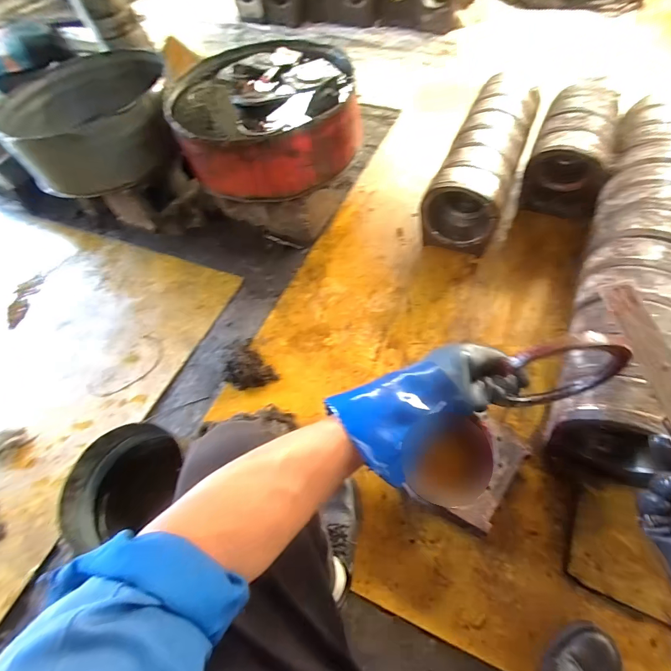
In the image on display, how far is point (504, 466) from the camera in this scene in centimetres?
70.9

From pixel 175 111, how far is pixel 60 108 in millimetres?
481

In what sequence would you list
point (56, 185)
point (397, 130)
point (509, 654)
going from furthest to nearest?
1. point (397, 130)
2. point (56, 185)
3. point (509, 654)

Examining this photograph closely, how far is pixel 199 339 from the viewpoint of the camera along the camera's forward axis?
1.073m

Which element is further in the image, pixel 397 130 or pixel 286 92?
pixel 397 130

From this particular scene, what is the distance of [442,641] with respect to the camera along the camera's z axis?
0.663 meters

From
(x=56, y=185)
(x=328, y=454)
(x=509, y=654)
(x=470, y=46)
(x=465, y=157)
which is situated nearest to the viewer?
(x=328, y=454)

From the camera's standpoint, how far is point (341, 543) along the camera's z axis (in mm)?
682

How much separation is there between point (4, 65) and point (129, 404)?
1.180 metres

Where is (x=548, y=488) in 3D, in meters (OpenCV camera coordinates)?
(0.444, 0.318, 0.766)

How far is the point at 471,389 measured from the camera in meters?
0.374

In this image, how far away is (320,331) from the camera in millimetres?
1035

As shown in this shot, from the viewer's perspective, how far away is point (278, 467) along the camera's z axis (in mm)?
342

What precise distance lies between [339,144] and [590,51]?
1703 millimetres

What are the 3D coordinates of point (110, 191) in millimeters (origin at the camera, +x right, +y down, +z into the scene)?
(-730, -469, 1248)

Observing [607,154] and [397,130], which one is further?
[397,130]

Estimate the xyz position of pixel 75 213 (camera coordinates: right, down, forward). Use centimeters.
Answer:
(-87.9, -41.7, 130.7)

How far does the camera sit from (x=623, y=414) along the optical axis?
60.2 cm

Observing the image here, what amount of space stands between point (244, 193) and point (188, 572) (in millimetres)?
1006

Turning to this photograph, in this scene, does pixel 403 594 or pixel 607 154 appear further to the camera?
pixel 607 154

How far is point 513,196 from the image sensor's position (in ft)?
3.901

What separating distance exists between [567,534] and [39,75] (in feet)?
6.478

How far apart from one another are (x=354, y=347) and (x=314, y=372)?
0.126m
